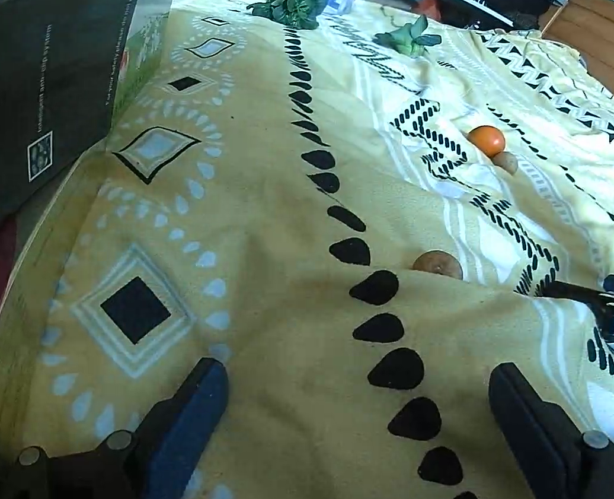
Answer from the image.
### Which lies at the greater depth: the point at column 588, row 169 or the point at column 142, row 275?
the point at column 588, row 169

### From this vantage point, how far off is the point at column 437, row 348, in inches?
approx. 4.6 inches

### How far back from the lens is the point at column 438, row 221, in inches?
approx. 7.2 inches

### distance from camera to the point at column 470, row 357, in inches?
approx. 4.5 inches

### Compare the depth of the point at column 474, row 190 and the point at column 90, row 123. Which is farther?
the point at column 474, row 190

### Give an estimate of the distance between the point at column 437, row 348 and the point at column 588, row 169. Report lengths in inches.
approx. 17.9 inches

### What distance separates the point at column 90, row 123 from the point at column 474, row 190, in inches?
approx. 9.4 inches

